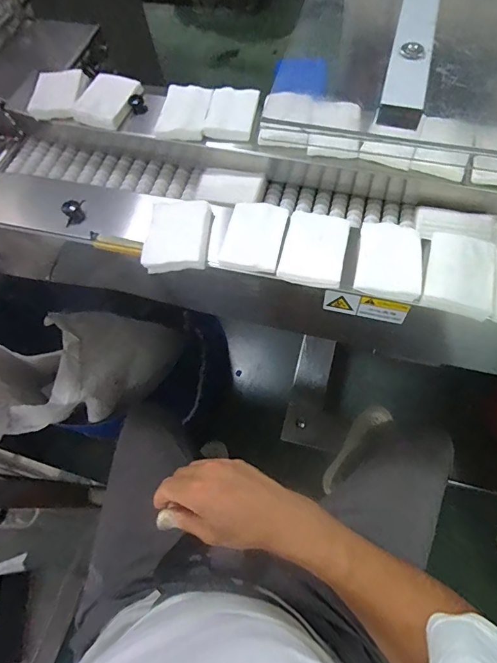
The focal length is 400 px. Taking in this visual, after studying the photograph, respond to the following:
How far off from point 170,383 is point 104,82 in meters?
0.622

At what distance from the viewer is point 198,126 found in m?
0.574

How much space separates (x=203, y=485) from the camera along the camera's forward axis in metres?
0.400

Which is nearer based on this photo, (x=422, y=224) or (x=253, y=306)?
(x=422, y=224)

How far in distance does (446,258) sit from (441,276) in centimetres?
2.5

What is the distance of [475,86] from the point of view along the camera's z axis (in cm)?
26.2

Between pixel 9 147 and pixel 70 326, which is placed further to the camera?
pixel 70 326

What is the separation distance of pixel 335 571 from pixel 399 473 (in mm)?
298

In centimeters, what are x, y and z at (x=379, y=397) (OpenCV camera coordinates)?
(38.9, 19.1, 114.3)

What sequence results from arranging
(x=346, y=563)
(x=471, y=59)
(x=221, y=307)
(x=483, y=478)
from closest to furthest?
(x=471, y=59) < (x=346, y=563) < (x=483, y=478) < (x=221, y=307)

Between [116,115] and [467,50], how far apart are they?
0.506 m

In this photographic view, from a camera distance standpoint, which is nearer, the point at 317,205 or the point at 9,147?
the point at 317,205

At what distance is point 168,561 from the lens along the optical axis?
56.2cm

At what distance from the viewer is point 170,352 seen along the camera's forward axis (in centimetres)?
93.7

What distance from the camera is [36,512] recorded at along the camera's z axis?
3.133 feet

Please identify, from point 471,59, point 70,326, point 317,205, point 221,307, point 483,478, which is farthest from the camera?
point 221,307

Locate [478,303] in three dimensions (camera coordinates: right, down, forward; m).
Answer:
(0.257, -0.031, 0.421)

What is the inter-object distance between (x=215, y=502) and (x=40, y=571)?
2.489 feet

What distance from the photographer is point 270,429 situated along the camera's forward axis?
1385 millimetres

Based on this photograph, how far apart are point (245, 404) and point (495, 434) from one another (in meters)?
0.771

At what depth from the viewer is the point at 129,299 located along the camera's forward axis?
0.892 metres

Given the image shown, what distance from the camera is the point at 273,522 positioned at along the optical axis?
38.9cm

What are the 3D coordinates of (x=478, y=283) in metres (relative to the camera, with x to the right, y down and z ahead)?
(0.262, -0.055, 0.430)
